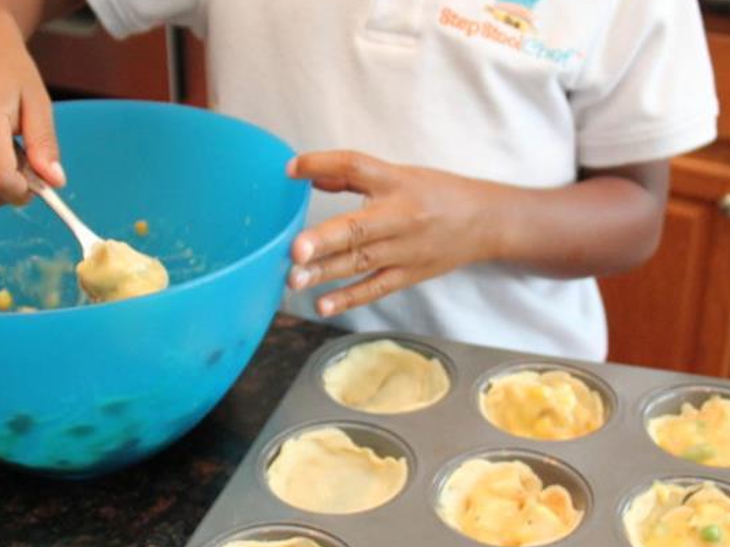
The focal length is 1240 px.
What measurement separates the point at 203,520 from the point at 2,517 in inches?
5.4

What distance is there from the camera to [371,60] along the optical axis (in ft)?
3.56

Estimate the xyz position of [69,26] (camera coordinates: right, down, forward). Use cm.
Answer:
(-48, -40, 200)

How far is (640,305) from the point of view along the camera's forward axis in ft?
6.44

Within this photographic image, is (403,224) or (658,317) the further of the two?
(658,317)

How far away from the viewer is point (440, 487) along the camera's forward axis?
81 centimetres

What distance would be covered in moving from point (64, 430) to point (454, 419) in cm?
27

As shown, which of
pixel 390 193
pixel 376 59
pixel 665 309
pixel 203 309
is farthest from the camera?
pixel 665 309

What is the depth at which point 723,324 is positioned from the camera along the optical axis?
191cm

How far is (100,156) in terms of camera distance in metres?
1.03

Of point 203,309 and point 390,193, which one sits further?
point 390,193

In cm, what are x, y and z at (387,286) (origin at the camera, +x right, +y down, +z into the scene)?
(2, 1, 90)

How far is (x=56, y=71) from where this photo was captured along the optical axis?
2047mm

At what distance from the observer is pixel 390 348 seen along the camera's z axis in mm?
942

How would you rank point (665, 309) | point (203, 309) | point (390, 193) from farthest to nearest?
1. point (665, 309)
2. point (390, 193)
3. point (203, 309)

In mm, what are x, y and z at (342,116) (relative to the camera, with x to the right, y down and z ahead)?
(-20, -141, 1113)

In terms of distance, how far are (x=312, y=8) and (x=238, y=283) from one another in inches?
16.5

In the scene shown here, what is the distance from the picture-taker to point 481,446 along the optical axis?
0.84m

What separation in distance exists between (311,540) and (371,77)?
474 mm

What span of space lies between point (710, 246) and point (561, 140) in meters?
0.81

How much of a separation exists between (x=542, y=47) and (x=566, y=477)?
1.33ft

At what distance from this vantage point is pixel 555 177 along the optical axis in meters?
1.14
